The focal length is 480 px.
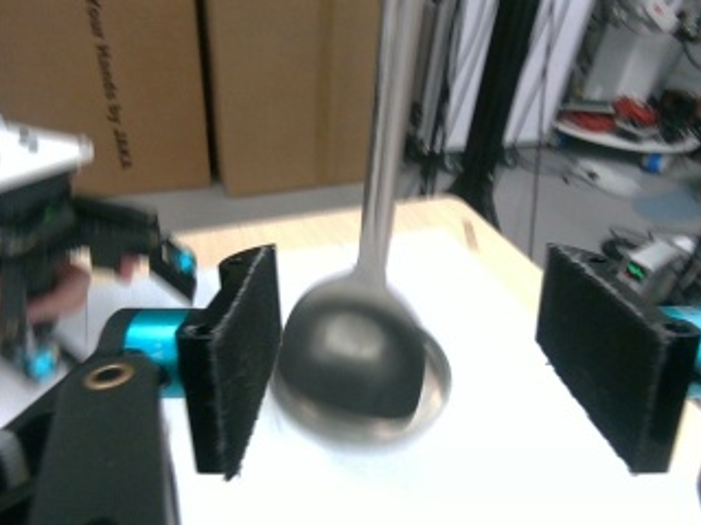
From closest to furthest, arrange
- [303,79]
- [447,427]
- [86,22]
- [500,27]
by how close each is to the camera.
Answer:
1. [447,427]
2. [500,27]
3. [86,22]
4. [303,79]

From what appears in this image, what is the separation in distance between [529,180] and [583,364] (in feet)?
7.93

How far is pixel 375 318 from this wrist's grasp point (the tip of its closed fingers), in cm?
23.2

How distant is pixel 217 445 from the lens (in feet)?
0.23

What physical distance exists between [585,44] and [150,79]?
2309 mm

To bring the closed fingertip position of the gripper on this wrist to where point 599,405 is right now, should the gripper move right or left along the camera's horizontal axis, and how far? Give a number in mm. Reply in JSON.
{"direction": "right", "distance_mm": 33}

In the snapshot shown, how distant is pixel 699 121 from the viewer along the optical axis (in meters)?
2.72

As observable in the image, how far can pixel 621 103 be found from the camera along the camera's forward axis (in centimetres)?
254.6

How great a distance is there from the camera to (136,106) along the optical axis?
1.66 m

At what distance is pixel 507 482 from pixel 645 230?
2.07m

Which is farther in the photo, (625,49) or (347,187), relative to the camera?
(625,49)

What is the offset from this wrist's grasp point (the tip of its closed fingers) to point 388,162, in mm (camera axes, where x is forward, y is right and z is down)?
(163, 11, -64)

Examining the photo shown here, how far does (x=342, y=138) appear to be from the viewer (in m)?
1.94

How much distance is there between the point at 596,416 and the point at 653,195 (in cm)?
265.8

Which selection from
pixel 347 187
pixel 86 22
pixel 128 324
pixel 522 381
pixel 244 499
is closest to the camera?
pixel 128 324

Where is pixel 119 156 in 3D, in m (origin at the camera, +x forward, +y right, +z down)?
(1.739, -0.838, -0.386)

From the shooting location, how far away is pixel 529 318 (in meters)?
0.45

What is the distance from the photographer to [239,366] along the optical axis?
0.08 m

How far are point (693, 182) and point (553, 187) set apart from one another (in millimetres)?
848

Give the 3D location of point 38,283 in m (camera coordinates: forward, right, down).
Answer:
(0.306, -0.199, 0.013)

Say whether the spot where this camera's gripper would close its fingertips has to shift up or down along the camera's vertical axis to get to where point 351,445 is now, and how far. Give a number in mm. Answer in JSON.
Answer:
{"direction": "down", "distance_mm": 120}

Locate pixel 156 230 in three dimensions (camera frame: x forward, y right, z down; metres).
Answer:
(0.323, -0.130, -0.021)

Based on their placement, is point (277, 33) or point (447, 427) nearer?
point (447, 427)

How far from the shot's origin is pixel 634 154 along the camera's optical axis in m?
2.66

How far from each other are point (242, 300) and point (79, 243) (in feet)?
0.89

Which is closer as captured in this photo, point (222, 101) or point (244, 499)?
point (244, 499)

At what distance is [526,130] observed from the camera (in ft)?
7.89
